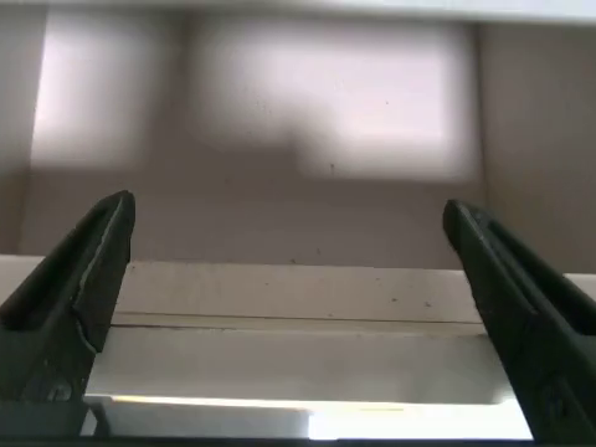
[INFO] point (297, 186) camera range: 30.1 cm.
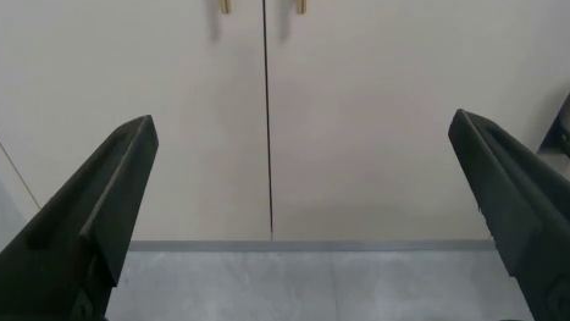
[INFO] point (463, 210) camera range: 68.5 cm.
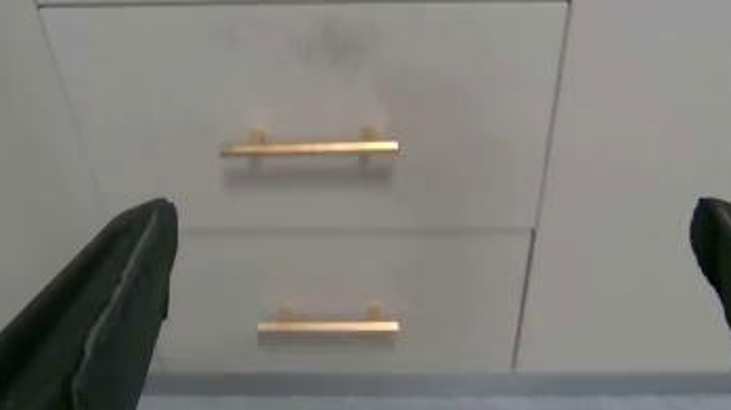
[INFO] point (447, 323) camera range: 77.6 cm.
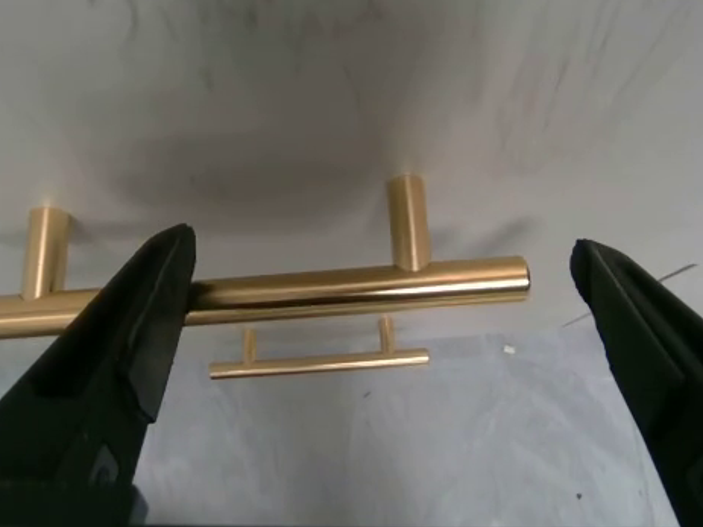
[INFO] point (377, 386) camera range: 52.1 cm.
